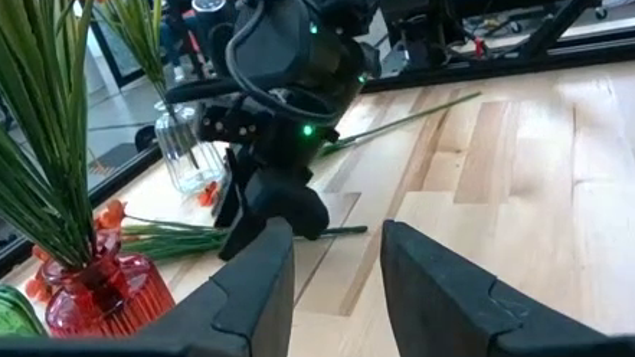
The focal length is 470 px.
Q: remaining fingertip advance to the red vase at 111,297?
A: 7.4 cm or so.
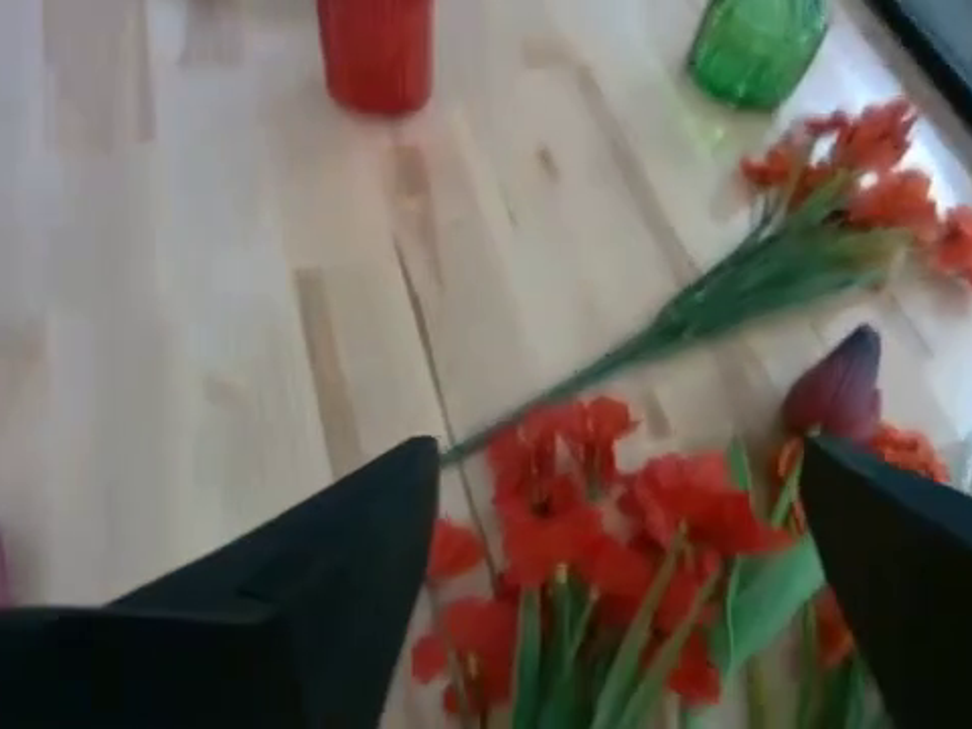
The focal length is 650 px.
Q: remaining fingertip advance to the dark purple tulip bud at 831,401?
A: 13.4 cm or so.
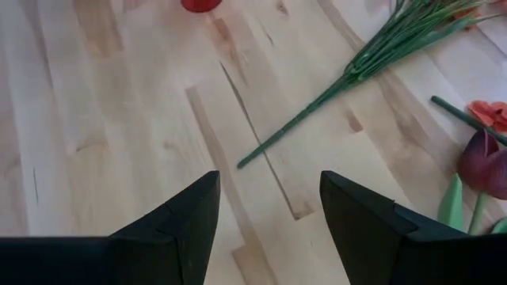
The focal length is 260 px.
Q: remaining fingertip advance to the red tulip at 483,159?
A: 6.7 cm or so.
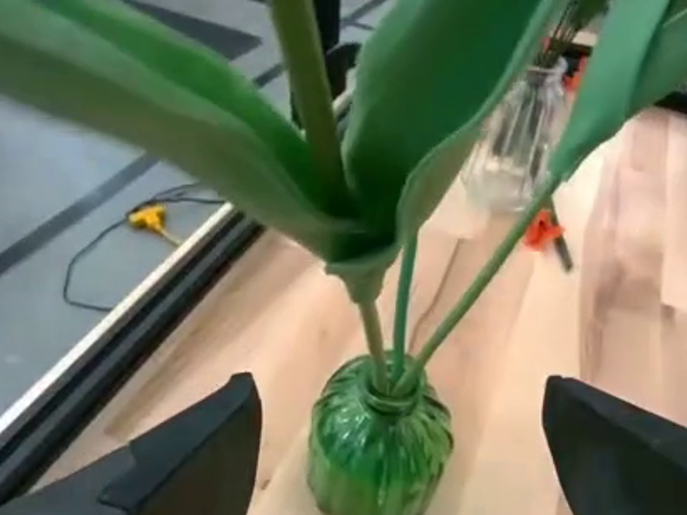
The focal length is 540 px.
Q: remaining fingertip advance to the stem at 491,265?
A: 8.0 cm or so.
